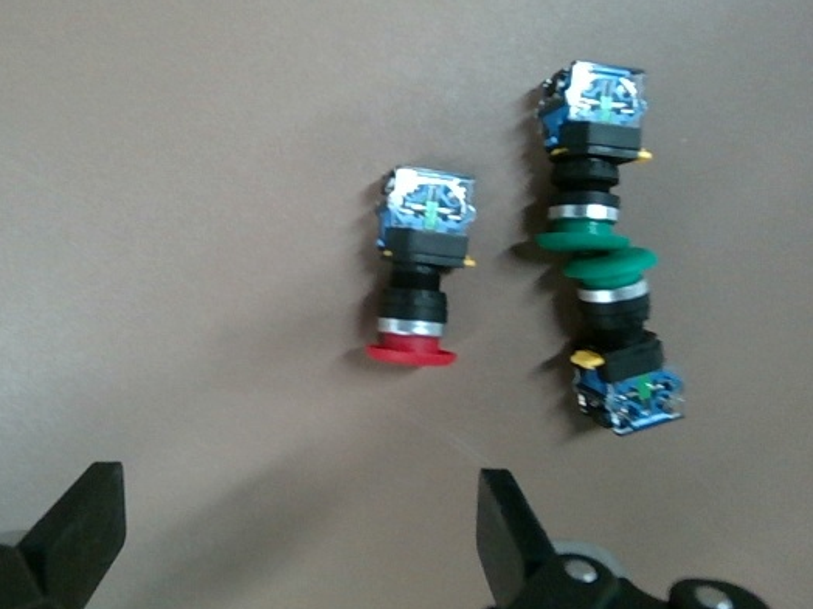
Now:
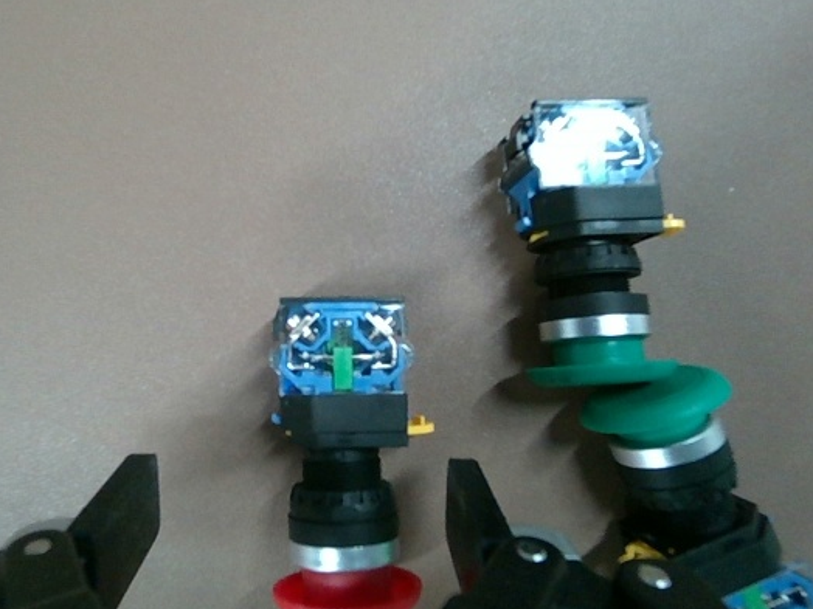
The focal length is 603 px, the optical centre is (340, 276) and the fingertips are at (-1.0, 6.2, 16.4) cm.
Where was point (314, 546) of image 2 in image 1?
[398, 319]
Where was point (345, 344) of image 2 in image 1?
[434, 200]
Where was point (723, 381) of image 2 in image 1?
[653, 256]
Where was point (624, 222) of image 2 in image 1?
[615, 149]
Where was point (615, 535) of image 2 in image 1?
[568, 348]
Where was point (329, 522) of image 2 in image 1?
[411, 305]
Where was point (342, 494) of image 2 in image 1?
[421, 291]
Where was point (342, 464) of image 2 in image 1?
[420, 274]
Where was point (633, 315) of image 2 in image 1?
[609, 207]
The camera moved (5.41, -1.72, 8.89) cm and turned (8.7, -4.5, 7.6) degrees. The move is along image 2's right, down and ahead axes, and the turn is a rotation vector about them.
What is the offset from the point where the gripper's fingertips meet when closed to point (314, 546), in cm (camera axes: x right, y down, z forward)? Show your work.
Match in image 1: (398, 319)
Lens distortion: small
With the camera's turn undone = (398, 319) rotated by (-8.7, 4.5, -7.6) degrees = (460, 402)
Disparity in x = 460 - 314 = 146 px
Pixels from centre = 460 - 340 = 120 px
Depth = (focal length · move right - pixels from centre · move ahead) / disparity = (603 · 5.41 - 120 · 8.89) / 146 = (3262.23 - 1066.8) / 146 = 2195.43 / 146 = 15.0 cm
Right of the camera = (x - centre x) · depth / focal length = (314 - 340) · 15.0 / 603 = -0.6 cm
Down from the camera = (y - centre y) · depth / focal length = (546 - 276) · 15.0 / 603 = 6.7 cm
From the fingertips = (right, down, depth) - fingertips = (-0.6, 6.7, 15.0) - (-1.0, 6.2, 16.4) = (0.4, 0.5, -1.4) cm
Between the fingers? yes
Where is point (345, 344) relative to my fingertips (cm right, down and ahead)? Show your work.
Match in image 1: (434, 200)
Lens distortion: small
With the camera's turn undone = (434, 200) rotated by (-8.7, 4.5, -7.6) degrees = (477, 276)
Disparity in x = 477 - 345 = 132 px
Pixels from centre = 477 - 340 = 137 px
Depth = (focal length · move right - pixels from centre · move ahead) / disparity = (603 · 5.41 - 137 · 8.89) / 132 = (3262.23 - 1217.93) / 132 = 2044.3 / 132 = 15.5 cm
Right of the camera = (x - centre x) · depth / focal length = (345 - 340) · 15.5 / 603 = 0.1 cm
Down from the camera = (y - centre y) · depth / focal length = (344 - 276) · 15.5 / 603 = 1.7 cm
From the fingertips = (right, down, depth) - fingertips = (0.1, 1.7, 15.5) - (-1.0, 6.2, 16.4) = (1.1, -4.5, -0.9) cm
Between the fingers? no
